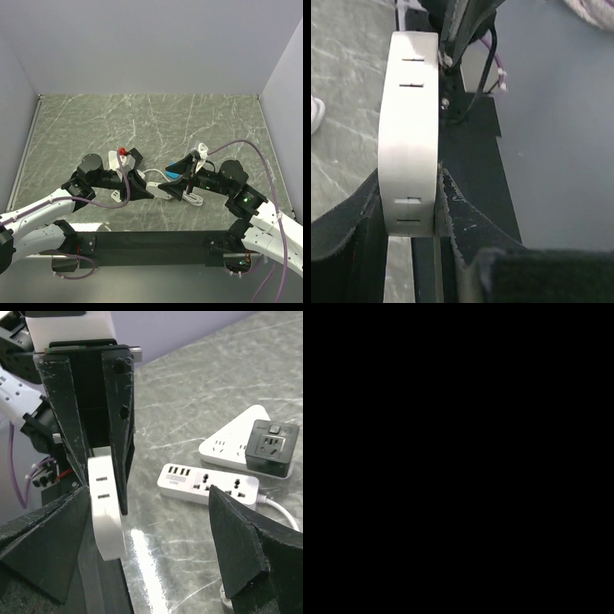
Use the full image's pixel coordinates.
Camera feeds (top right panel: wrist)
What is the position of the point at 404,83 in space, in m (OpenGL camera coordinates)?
(-0.018, 0.020, -0.110)

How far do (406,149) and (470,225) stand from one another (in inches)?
1.09

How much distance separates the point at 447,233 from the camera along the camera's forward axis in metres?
0.085

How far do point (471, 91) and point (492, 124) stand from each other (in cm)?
5.6

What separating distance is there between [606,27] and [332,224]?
751 mm

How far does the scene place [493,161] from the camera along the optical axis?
0.444 m

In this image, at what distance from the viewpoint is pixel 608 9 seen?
0.685m

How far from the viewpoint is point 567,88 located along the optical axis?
593 millimetres

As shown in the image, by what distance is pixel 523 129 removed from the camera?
0.497 m

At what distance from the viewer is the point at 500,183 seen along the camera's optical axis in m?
0.431

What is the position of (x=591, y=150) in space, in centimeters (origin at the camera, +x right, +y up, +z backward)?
(17.5, 0.2, -53.0)

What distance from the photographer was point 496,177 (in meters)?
0.433

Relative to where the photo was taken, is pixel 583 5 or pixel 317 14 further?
pixel 583 5

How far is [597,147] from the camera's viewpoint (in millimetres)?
540

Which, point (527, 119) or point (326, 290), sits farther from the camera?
point (527, 119)

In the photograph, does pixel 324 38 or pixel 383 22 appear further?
pixel 383 22

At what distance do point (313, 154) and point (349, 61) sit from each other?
14.3 cm
